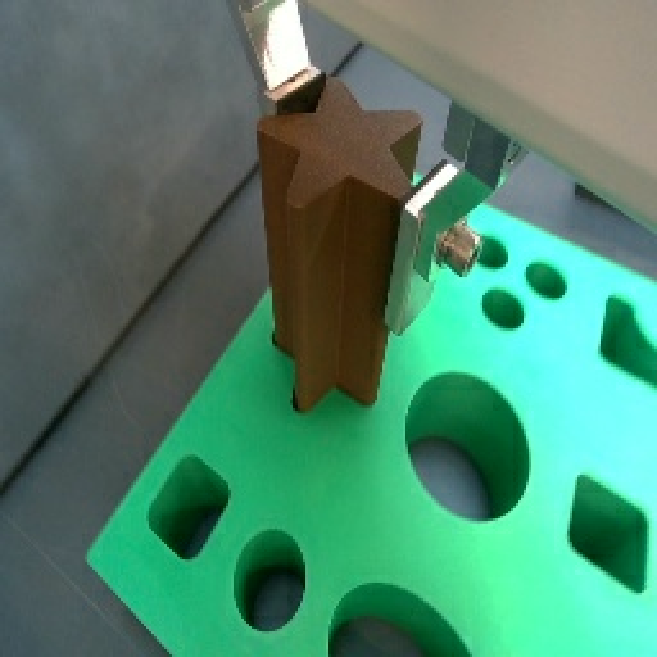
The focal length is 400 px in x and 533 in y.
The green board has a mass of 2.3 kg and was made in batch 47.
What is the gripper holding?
A brown star-shaped block
At what distance from the camera does the spot at pixel (306,558) appear, in centimeters? No need to be exact.
15
From the camera's viewpoint, is the spot at pixel (401,150) closer in than the green block at (180,424)?
Yes
Could you check which is nearer to the camera, the spot at pixel (221,227) or the spot at pixel (396,399)?
spot at pixel (396,399)
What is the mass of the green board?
2.3 kg
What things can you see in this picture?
A brown star-shaped block, a green board with holes, metal gripper fingers, a grey surface
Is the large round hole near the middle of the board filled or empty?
The large round hole is empty.
